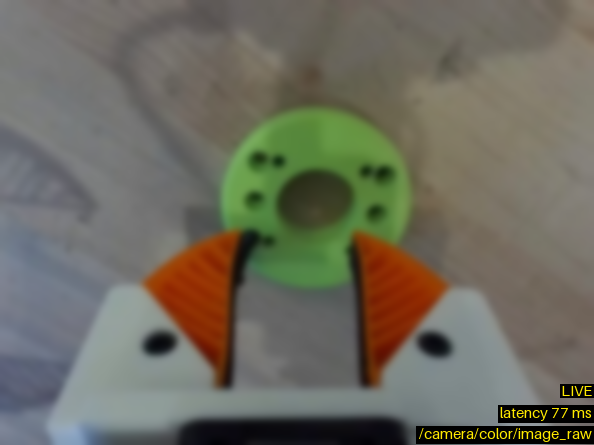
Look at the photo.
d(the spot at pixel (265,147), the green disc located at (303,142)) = 17 mm
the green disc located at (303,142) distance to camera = 199 mm
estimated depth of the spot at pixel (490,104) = 211 mm
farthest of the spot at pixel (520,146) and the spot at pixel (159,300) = The spot at pixel (520,146)
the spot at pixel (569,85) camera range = 209 mm
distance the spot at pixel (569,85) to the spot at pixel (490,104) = 36 mm
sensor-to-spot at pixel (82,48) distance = 194 mm
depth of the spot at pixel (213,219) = 231 mm
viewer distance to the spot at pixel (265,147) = 201 mm
